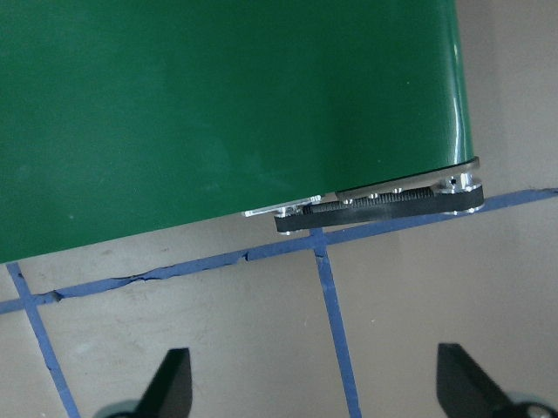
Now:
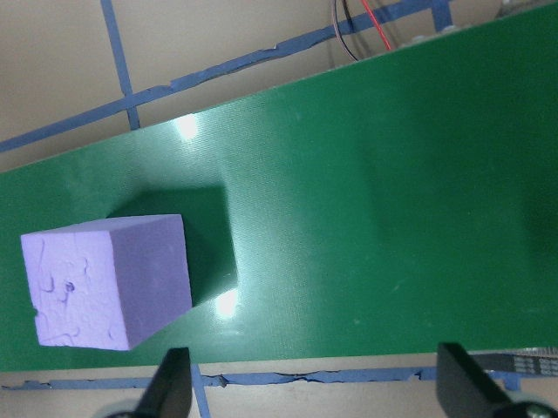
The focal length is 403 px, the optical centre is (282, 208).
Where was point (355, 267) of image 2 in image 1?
[164, 140]
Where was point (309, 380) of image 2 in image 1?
[146, 279]
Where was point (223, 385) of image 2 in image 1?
[57, 300]
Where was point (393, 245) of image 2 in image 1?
[197, 115]
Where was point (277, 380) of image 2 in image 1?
[114, 284]
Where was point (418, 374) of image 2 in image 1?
[245, 256]
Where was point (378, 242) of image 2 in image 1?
[183, 113]
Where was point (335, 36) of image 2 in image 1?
out of view
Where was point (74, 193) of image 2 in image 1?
out of view
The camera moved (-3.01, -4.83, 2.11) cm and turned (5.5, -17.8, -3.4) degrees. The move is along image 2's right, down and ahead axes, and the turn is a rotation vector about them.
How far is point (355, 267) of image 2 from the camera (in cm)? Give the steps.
Same point in image 1: (164, 140)
Lens distortion: small
Without the rotation = (164, 140) rotated by (-5.5, 17.8, 3.4) degrees = (296, 179)
Parallax in y = 179 - 267 = -88 px
Pixels from centre = 179 - 208 = -29 px
Depth = (focal length * move down - pixels from centre * move ahead) / parallax = (403 * (-4.83) - (-29) * 2.11) / (-88) = (-1946.49 - (-61.19)) / (-88) = -1885.3 / (-88) = 21.4 cm
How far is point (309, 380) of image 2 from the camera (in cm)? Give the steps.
Same point in image 1: (146, 279)
Lens distortion: small
Without the rotation = (146, 279) rotated by (-5.5, 17.8, 3.4) degrees = (270, 311)
Parallax in y = 311 - 380 = -69 px
Pixels from centre = 311 - 208 = 103 px
Depth = (focal length * move down - pixels from centre * move ahead) / parallax = (403 * (-4.83) - 103 * 2.11) / (-69) = (-1946.49 - 217.33) / (-69) = -2163.82 / (-69) = 31.4 cm
